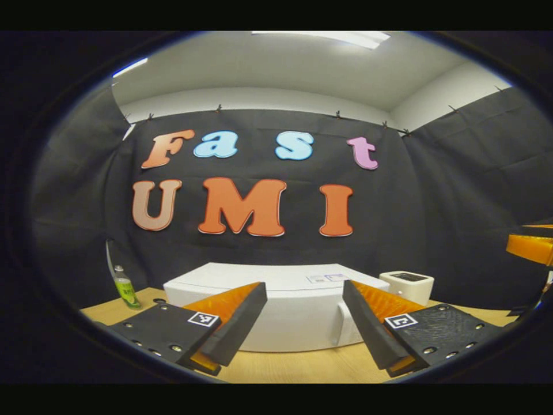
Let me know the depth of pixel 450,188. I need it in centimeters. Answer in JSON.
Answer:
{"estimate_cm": 58.2}
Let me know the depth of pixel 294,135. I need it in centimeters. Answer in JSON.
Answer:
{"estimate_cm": 84.9}
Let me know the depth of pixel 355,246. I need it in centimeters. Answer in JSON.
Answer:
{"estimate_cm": 65.3}
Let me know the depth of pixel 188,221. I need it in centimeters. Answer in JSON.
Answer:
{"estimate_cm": 75.7}
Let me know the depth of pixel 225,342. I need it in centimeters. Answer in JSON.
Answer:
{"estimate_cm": 6.1}
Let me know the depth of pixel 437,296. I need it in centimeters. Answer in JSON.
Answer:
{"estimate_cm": 47.2}
